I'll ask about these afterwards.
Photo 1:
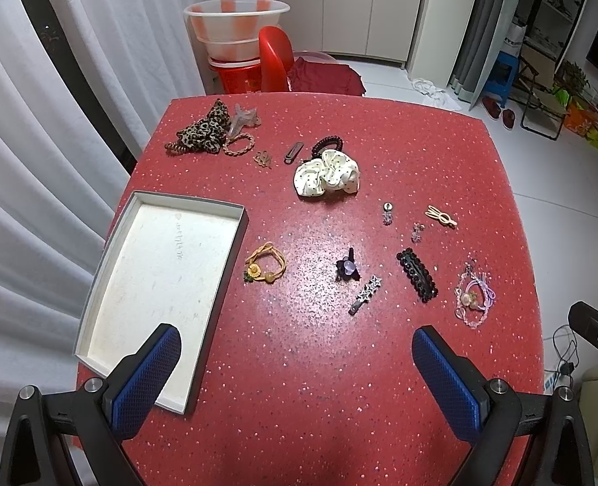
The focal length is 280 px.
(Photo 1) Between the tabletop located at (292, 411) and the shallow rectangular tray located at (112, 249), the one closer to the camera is the tabletop.
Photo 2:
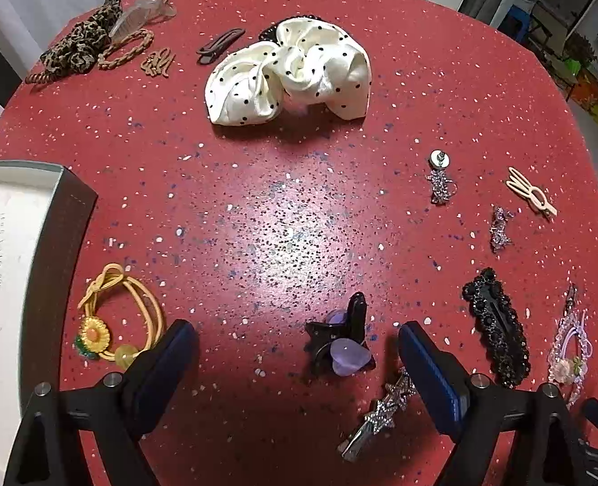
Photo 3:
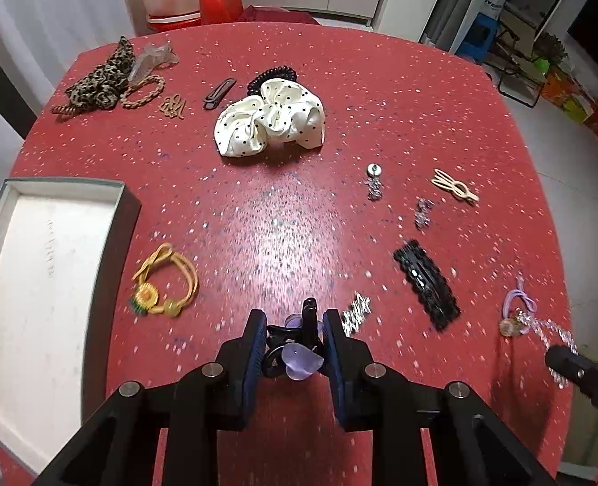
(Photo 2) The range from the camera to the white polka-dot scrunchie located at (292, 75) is 10.8 cm.
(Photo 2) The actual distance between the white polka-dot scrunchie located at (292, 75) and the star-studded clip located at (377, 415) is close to 16.0 cm.
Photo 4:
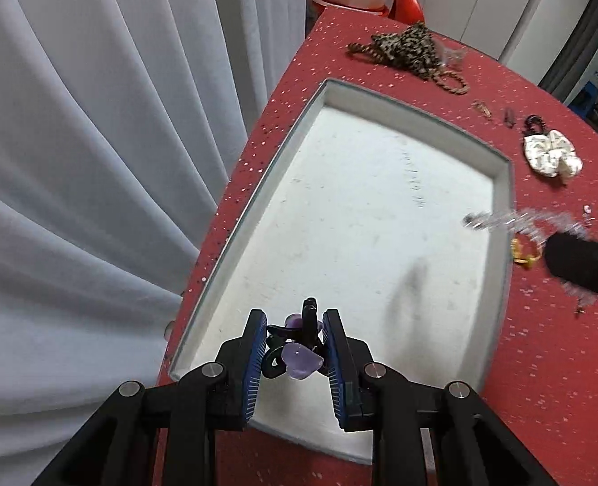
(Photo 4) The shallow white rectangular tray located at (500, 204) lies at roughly 21.3 cm from the camera.
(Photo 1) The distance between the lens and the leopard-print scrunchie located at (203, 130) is 45.7 cm.
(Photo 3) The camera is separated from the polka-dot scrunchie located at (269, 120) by 19.7 cm.
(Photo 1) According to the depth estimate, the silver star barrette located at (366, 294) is 35.1 cm from the camera.
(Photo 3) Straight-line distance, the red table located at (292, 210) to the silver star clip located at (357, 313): 9.7 cm.
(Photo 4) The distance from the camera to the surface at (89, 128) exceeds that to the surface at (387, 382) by 12.9 cm.
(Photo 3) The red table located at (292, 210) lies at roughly 22.6 cm from the camera.
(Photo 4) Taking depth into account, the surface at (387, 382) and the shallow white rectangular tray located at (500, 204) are 23.4 cm apart.
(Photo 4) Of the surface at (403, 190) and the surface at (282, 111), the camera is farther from the surface at (282, 111).
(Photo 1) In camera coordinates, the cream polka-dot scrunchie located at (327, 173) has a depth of 38.6 cm.
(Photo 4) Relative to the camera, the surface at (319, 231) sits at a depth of 21.9 cm.
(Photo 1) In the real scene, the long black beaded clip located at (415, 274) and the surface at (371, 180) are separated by 17.1 cm, point to point.
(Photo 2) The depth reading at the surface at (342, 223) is 13.9 cm.
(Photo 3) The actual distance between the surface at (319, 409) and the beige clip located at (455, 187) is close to 24.2 cm.
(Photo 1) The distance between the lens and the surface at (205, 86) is 120.9 cm.
